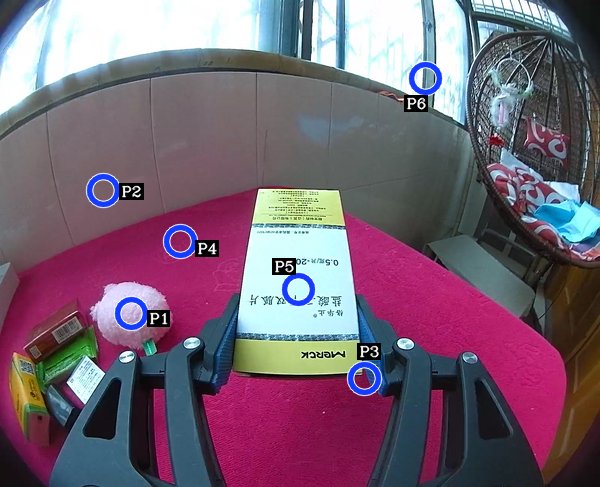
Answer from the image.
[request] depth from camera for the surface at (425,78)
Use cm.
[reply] 86.1 centimeters
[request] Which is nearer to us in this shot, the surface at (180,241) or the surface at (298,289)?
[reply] the surface at (298,289)
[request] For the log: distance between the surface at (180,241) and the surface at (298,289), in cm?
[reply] 25.0 centimeters
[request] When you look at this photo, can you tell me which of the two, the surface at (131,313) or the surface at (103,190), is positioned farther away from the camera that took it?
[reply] the surface at (103,190)
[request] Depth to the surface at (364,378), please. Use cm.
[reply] 14.6 centimeters
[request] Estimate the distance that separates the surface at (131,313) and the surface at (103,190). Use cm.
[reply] 27.9 centimeters
